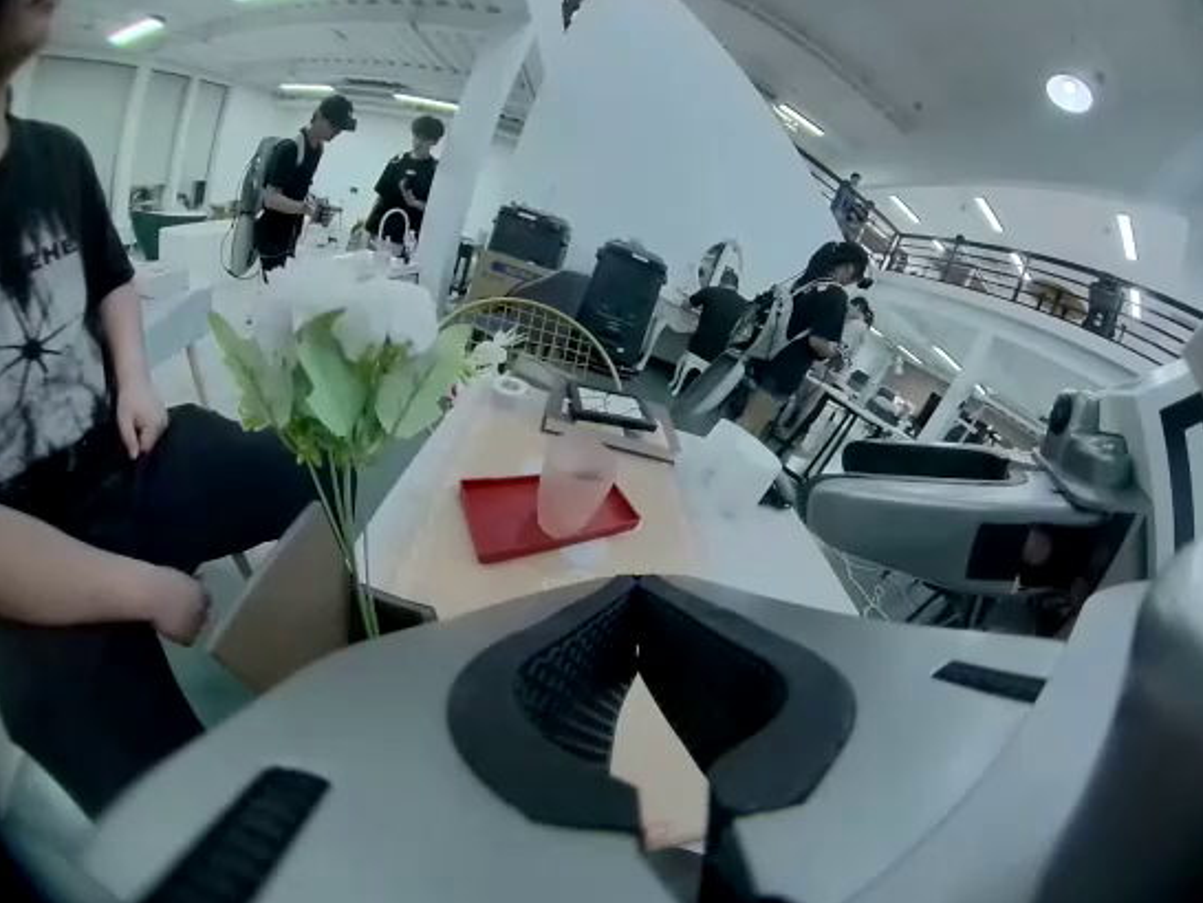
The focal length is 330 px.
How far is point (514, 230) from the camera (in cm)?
217.2
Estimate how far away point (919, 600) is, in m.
1.612
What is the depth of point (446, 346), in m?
0.161
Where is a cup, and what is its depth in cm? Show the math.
Position in the image: (578, 494)
Edge pixels: (540, 484), (609, 484)
Apparent span = 609 − 540 = 69 px
Real span ≈ 6.7 cm
Depth = focal length × real span ÷ apparent span = 330 × 6.7 ÷ 69 = 32.0 cm
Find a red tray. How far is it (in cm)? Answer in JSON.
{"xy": [501, 507], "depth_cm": 34.9}
